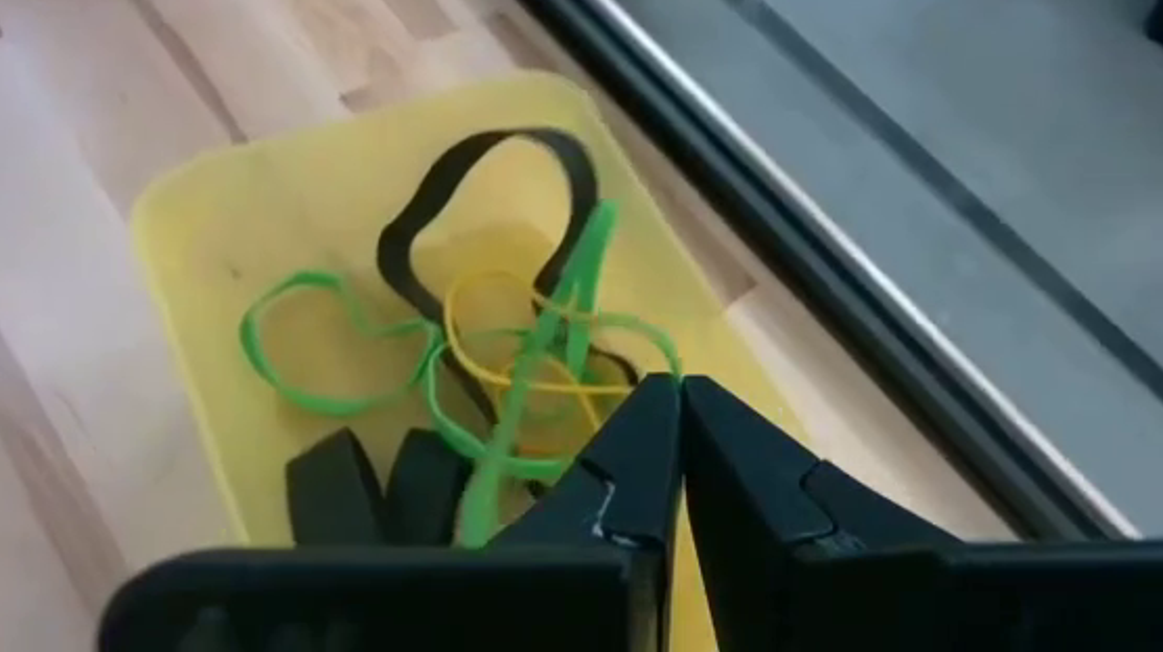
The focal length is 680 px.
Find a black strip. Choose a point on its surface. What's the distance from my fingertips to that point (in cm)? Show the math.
Where the fingertips would meet: pixel (693, 412), depth ≈ 10.9 cm
Black strip: pixel (1046, 515), depth ≈ 23.4 cm
Ahead = object depth − fingertip depth = 23.4 − 10.9 = 12.5 cm
Right of the fingertips ≈ 13.5 cm
Down from the fingertips ≈ 5.8 cm
Total distance = √(ahead² + right² + down²) = √(12.5² + 13.5² + 5.8²) = 19.3 cm
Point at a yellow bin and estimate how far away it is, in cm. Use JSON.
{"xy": [277, 207], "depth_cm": 20.0}
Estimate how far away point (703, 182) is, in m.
0.281
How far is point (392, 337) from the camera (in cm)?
22.6
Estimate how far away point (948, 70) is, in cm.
178.4
